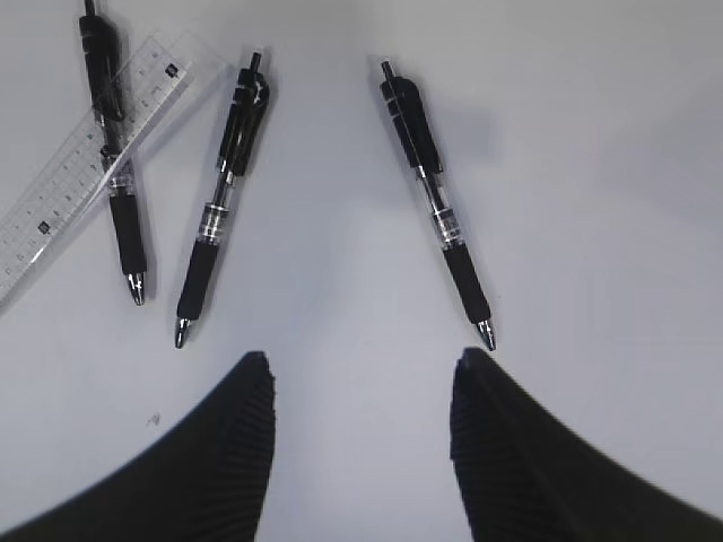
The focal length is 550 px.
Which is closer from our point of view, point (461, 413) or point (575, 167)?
point (461, 413)

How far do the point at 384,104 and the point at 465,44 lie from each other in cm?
4.7

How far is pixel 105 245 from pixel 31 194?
4.2 centimetres

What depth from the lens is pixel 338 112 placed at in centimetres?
27.0

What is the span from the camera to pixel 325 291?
0.908ft

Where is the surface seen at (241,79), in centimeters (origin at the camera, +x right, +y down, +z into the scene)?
(-5.8, -8.0, 26.2)

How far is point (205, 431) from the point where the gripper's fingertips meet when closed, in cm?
4.3

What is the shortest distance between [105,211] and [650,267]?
0.268 metres

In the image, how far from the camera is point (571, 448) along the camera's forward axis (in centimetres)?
8.0

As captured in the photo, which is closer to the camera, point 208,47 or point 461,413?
point 461,413

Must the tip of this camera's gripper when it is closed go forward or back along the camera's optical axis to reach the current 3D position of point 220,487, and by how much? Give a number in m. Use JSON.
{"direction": "back", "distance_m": 0.042}

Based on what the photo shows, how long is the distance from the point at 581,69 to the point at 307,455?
0.232 m

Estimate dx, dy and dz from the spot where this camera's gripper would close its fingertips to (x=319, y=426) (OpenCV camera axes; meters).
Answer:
(-0.021, 0.064, 0.161)

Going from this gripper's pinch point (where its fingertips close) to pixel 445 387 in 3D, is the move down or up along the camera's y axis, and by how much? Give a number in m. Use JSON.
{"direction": "down", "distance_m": 0.044}

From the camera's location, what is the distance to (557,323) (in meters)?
0.275

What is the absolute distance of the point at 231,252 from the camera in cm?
27.7

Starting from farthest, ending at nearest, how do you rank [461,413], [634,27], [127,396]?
[127,396]
[634,27]
[461,413]

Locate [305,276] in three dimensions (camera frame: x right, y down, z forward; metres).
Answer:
(-0.029, 0.013, 0.276)

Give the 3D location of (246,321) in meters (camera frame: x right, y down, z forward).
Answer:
(-0.059, 0.036, 0.279)

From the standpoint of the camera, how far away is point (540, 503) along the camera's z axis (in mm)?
68

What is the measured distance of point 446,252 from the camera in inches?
10.53

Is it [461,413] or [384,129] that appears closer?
[461,413]

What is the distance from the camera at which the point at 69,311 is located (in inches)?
11.08

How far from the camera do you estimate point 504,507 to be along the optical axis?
84mm

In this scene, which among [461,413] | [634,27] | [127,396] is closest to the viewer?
[461,413]

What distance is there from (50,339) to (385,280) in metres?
0.172

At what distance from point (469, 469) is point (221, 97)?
0.725 feet
